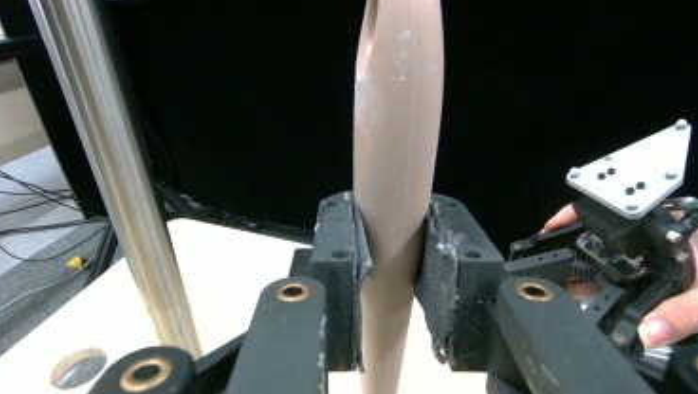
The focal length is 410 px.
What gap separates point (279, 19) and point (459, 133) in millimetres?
549

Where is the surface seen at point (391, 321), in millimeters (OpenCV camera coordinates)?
(13, 37, 122)

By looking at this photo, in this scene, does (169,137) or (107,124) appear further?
(169,137)

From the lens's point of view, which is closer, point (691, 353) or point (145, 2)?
point (691, 353)

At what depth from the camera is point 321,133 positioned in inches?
46.39

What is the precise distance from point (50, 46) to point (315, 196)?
1191 millimetres

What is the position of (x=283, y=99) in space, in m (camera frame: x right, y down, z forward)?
(-0.183, -0.274, 1.159)

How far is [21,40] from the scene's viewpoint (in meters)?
0.963

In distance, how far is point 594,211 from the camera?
10.06 inches

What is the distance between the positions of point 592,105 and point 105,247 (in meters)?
1.435

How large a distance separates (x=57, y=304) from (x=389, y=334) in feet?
4.874

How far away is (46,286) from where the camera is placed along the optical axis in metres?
1.323

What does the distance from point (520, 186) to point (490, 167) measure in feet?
0.325

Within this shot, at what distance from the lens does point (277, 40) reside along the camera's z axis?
1072 mm

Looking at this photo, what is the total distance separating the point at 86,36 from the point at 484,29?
97.8 centimetres

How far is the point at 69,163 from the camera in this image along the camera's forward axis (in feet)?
4.199

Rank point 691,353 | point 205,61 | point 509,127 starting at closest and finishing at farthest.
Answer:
point 691,353 < point 509,127 < point 205,61

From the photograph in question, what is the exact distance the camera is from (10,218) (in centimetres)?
162.9

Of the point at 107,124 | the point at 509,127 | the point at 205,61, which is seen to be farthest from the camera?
the point at 205,61

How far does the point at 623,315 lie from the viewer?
0.772ft

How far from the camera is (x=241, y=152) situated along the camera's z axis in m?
1.305

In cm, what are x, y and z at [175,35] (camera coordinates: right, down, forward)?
(-48.4, -45.3, 115.2)

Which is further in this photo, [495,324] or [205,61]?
[205,61]
